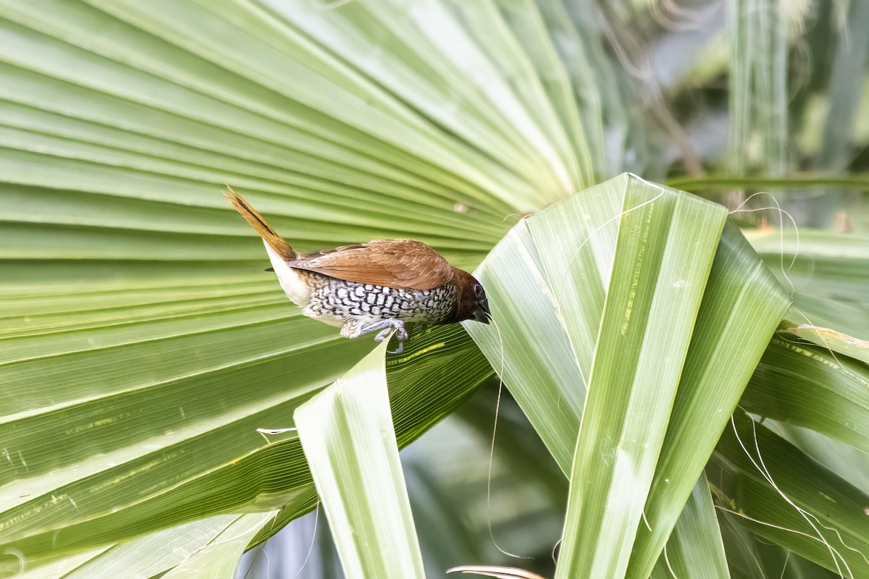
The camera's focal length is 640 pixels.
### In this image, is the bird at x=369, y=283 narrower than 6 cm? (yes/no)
yes

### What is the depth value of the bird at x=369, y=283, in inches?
8.4 in

